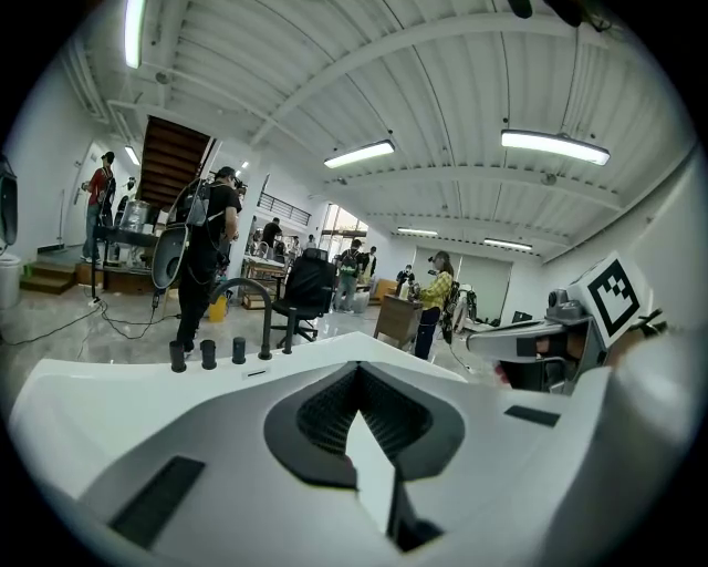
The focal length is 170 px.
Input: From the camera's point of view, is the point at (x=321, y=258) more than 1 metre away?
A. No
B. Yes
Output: B. Yes
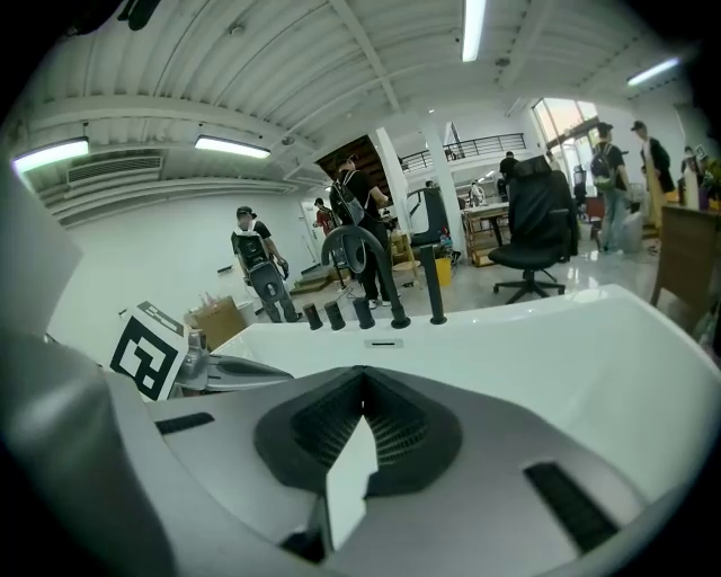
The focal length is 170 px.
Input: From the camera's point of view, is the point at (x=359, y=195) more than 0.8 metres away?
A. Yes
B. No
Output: A. Yes
